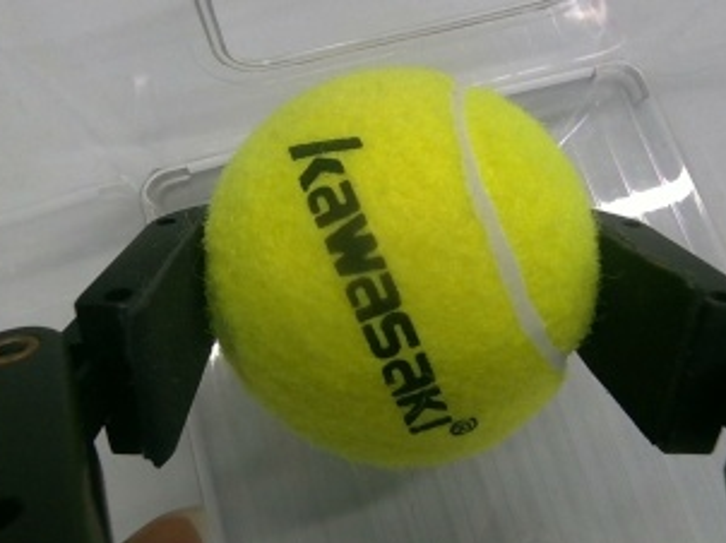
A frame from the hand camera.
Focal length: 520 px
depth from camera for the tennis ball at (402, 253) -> 3 in
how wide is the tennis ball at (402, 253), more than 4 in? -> no
